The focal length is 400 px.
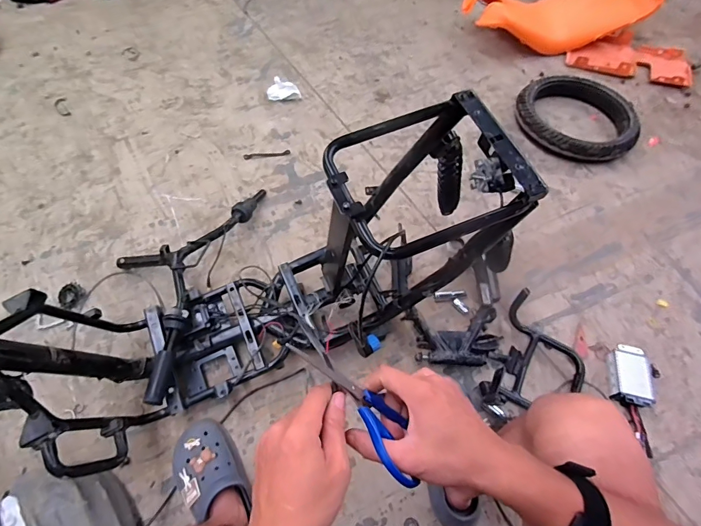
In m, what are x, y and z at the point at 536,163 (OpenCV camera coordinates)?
(0.555, -0.296, 1.244)

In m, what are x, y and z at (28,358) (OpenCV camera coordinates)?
(-0.455, 0.135, 0.527)

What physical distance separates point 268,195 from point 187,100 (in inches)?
19.67

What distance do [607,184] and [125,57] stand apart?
1.623m

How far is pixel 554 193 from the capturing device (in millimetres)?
1185

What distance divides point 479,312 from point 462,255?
296 millimetres

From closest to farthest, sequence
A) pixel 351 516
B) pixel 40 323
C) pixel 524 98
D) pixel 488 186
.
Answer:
pixel 488 186 < pixel 351 516 < pixel 40 323 < pixel 524 98

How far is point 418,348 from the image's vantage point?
2.893 ft

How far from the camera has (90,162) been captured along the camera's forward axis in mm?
1115

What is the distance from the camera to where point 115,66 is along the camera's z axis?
1.345 metres

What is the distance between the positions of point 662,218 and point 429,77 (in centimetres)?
83.3

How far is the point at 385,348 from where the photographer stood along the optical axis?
889 mm

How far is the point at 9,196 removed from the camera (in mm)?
1020

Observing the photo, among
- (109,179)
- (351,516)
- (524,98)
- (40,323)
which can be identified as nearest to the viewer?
(351,516)

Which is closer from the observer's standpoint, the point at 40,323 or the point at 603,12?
the point at 40,323

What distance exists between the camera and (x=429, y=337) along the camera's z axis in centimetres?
85.7

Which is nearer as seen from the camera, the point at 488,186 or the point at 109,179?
the point at 488,186

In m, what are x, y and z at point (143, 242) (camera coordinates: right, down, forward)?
(-0.527, -0.050, 0.974)

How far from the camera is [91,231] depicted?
3.225ft

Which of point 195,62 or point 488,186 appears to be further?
point 195,62

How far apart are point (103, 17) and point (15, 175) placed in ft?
2.657

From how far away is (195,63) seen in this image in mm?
1389

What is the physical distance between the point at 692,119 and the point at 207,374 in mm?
1691
